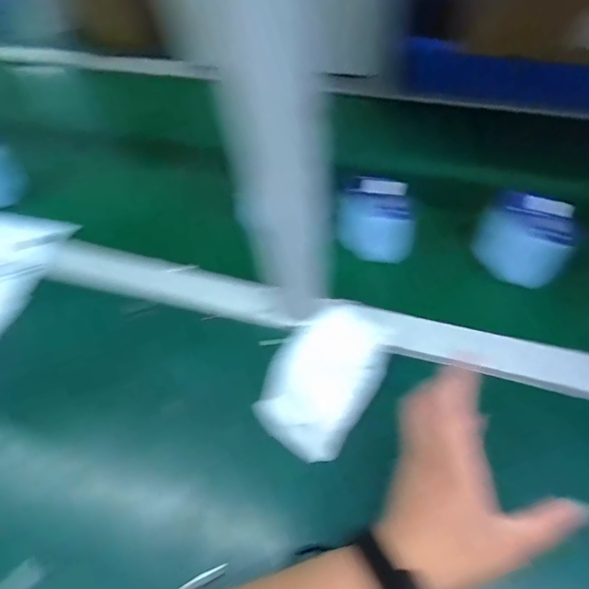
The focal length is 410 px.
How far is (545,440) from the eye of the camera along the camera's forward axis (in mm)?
407

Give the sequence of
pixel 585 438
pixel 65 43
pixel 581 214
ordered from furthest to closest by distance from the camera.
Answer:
pixel 65 43
pixel 581 214
pixel 585 438

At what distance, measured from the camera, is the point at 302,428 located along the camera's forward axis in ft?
1.224

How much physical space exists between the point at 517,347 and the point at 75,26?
1.050 m

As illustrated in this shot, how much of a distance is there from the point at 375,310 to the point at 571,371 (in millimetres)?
191

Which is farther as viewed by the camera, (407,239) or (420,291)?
(420,291)

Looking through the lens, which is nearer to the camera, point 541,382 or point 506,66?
point 541,382

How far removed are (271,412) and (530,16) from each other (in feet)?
2.020

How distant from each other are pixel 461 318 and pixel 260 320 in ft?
1.020

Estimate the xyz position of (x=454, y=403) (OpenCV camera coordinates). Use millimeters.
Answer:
(112, 76, 285)

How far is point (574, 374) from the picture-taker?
0.388m

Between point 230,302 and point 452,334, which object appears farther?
point 230,302

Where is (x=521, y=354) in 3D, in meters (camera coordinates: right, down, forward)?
(0.223, 0.059, 0.403)

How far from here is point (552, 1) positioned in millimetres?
516

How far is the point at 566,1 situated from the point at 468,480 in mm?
576

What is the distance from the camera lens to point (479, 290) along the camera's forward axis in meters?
0.561

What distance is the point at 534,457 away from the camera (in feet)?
1.362

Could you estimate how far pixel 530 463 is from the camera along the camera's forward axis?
41.7cm

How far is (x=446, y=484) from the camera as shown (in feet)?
0.875

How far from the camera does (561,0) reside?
1.654ft

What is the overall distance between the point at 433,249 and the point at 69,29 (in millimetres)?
901

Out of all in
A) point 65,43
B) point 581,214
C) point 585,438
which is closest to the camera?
point 585,438

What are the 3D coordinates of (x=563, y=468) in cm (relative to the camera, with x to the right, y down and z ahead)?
(26.1, 16.9, 39.7)
